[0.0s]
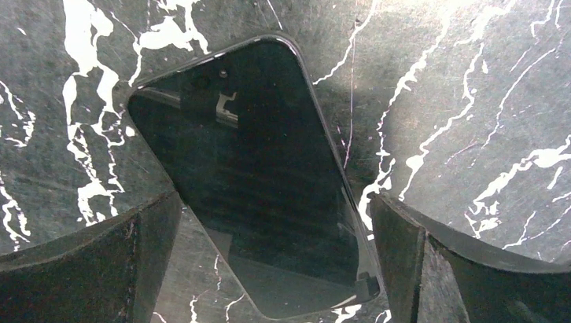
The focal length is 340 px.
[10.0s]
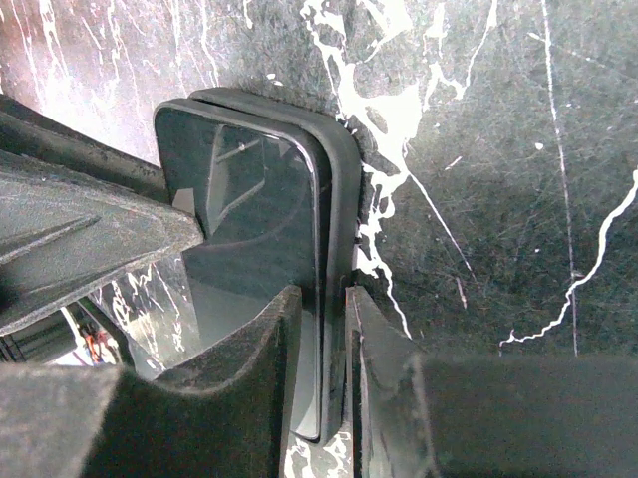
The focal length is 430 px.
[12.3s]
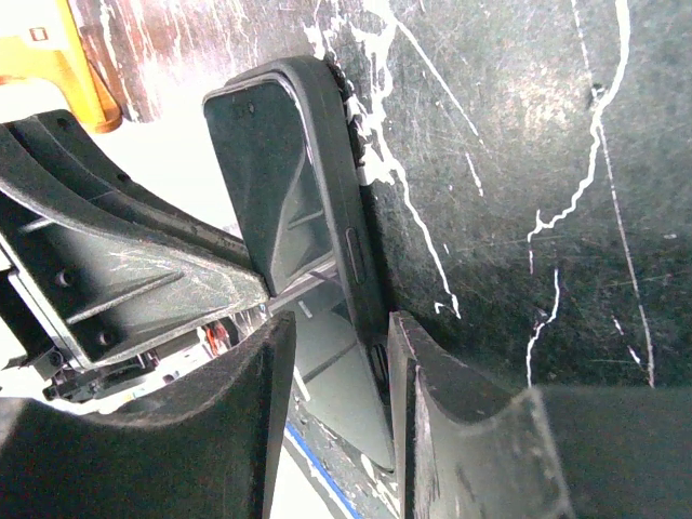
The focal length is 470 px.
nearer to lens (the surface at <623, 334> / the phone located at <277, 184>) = surface at <623, 334>
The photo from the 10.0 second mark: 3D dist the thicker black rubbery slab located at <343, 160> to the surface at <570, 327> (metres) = 0.07
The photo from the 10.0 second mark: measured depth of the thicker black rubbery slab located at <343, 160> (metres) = 0.13
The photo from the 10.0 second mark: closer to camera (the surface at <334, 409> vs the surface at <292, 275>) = surface at <292, 275>
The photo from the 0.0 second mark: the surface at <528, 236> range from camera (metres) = 0.16
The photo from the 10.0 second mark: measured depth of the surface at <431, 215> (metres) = 0.12
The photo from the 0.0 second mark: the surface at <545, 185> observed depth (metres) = 0.15
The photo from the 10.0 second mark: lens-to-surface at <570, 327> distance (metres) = 0.10
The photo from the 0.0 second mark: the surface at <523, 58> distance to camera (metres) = 0.12
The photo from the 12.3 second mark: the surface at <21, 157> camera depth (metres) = 0.18
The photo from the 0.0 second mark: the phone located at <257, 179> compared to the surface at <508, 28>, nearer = surface at <508, 28>
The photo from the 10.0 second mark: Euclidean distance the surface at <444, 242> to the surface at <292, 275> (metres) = 0.05
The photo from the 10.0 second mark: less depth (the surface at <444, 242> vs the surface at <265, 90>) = surface at <444, 242>
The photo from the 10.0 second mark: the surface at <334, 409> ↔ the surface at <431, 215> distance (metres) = 0.10
